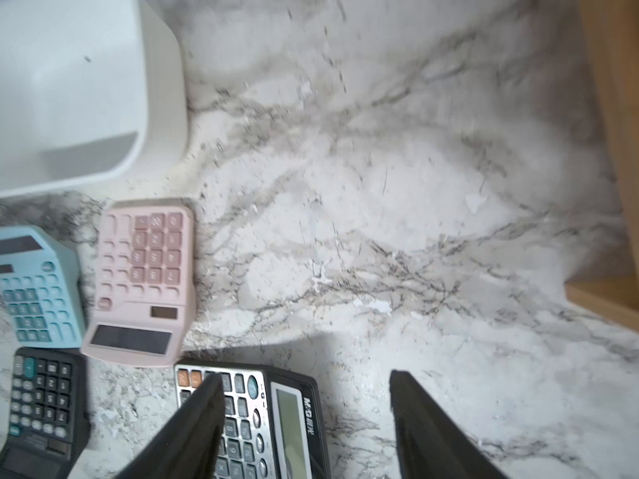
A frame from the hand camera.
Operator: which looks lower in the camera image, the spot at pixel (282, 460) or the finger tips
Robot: The spot at pixel (282, 460)
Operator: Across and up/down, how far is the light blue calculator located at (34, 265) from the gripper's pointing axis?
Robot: Left: 314 mm and down: 78 mm
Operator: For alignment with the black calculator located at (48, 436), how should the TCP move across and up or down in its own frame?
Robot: Left: 311 mm and down: 260 mm
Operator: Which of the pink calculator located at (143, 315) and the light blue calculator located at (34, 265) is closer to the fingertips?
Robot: The pink calculator
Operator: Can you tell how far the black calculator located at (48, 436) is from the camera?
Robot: About 327 mm
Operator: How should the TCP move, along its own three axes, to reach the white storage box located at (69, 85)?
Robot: Left: 271 mm, up: 97 mm and forward: 285 mm
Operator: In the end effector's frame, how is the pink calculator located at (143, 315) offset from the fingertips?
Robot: Left: 160 mm, down: 97 mm and forward: 144 mm
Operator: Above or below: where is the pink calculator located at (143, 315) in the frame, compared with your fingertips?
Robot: Above
